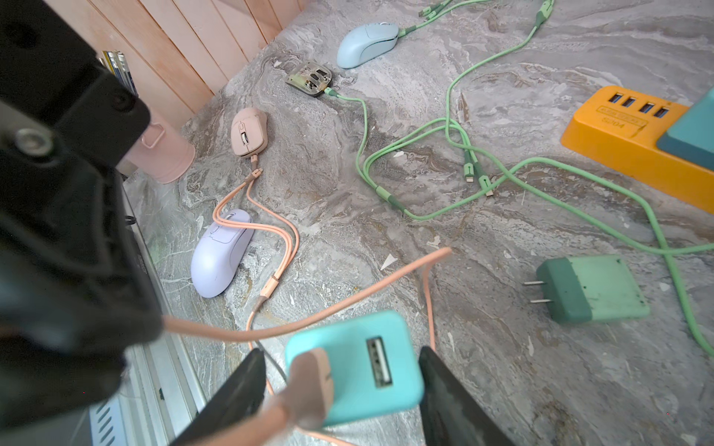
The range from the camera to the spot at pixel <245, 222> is 32.2 centimeters.
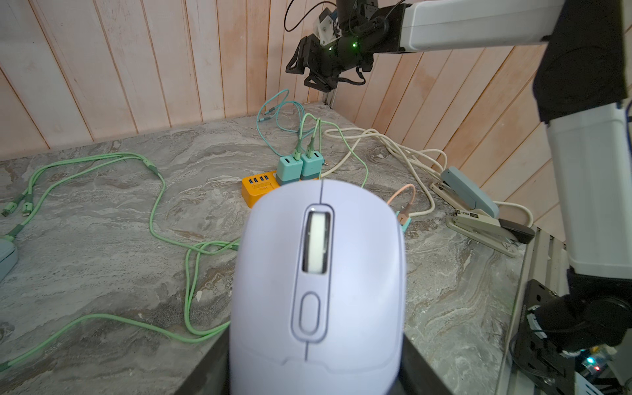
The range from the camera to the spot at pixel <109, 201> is 34.3 centimeters.
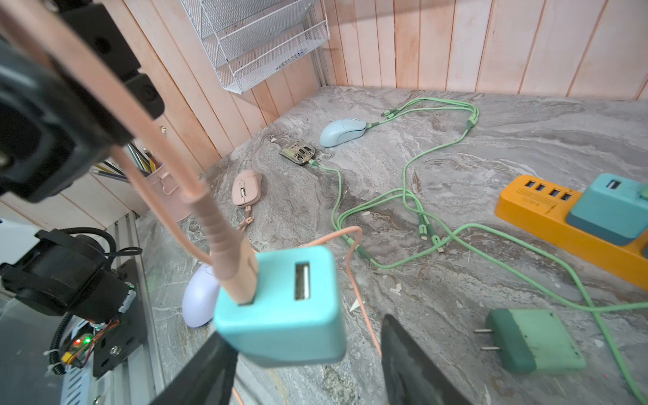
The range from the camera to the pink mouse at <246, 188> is 46.9 centimeters.
